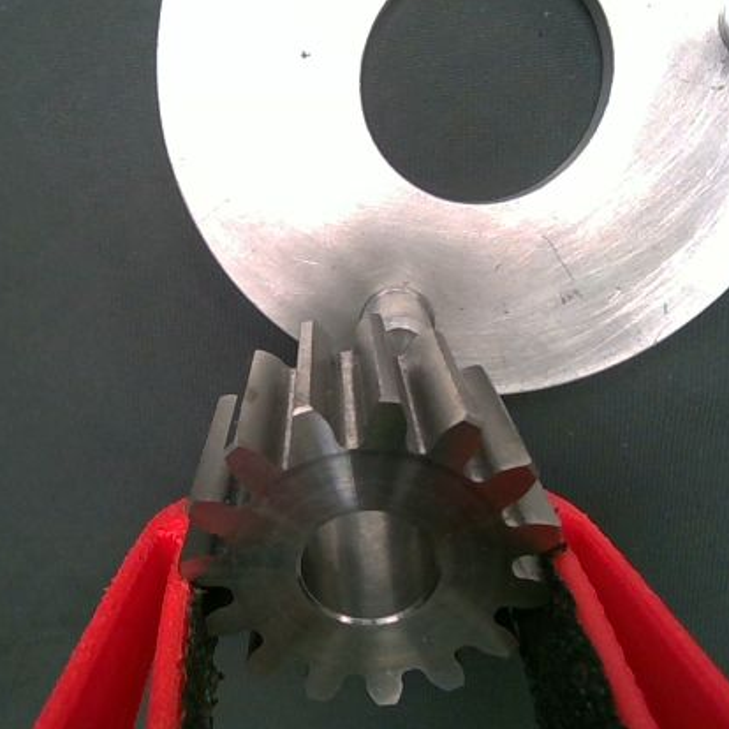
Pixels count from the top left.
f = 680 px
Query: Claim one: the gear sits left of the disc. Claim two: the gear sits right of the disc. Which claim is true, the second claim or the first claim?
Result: the first claim
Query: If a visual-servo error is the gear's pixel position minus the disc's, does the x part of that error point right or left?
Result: left
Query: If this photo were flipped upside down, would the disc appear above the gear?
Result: no
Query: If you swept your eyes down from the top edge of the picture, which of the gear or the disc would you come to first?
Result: the disc
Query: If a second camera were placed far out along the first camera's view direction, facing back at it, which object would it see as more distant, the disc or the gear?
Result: the gear
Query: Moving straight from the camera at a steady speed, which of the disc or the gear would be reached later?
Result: the disc
